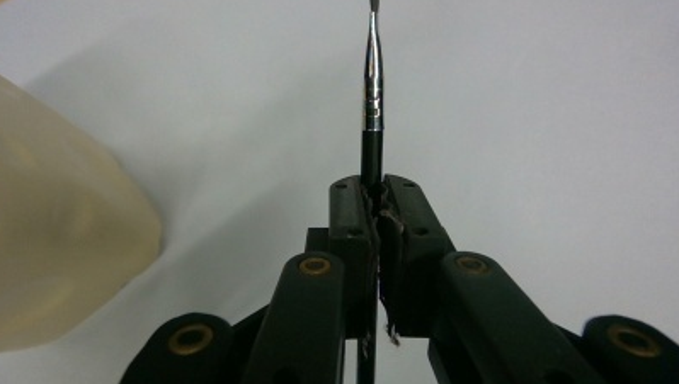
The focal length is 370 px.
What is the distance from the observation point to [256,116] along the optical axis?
0.684 feet

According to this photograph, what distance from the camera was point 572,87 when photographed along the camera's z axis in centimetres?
22.3

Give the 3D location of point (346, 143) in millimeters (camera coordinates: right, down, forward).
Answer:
(4, -27, 207)

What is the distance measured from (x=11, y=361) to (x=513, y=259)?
253 millimetres

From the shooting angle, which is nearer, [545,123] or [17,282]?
[17,282]

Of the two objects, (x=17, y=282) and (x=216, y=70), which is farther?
(x=216, y=70)

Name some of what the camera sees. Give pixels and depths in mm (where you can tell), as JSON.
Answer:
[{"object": "brush", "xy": [371, 94]}, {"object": "cup", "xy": [53, 247], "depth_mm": 109}]

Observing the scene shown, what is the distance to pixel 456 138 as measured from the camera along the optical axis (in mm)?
211

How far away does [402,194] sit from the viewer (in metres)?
0.097

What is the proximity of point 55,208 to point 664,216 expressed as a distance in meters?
0.282

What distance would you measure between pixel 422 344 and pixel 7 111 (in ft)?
0.620

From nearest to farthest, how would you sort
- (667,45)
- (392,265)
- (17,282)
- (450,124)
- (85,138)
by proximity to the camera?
(392,265), (17,282), (85,138), (450,124), (667,45)

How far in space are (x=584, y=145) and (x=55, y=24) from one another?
31.9 cm

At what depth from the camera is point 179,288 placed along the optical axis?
7.24 inches

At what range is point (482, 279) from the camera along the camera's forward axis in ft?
0.229

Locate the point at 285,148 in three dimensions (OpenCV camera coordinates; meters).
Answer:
(-0.030, -0.024, 0.205)

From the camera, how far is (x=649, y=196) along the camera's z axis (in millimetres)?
208

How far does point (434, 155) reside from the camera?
20.8 cm
